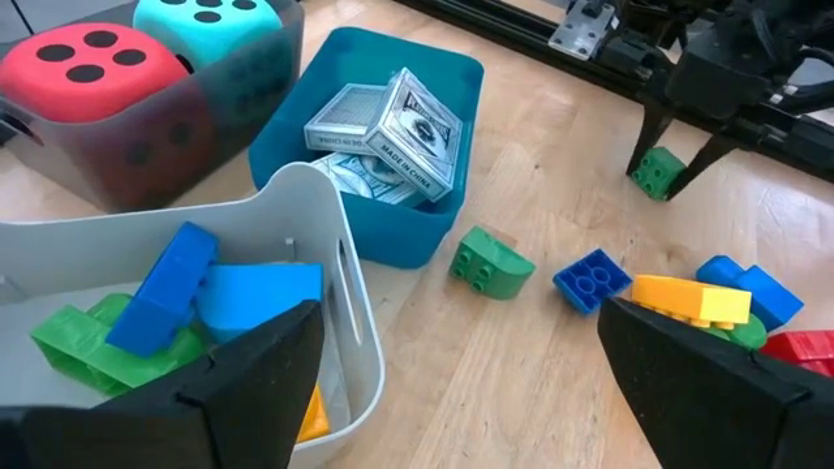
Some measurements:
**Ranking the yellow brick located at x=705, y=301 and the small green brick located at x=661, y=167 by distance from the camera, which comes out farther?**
small green brick

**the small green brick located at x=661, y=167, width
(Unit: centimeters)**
3.2

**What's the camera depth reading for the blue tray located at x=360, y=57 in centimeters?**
35.6

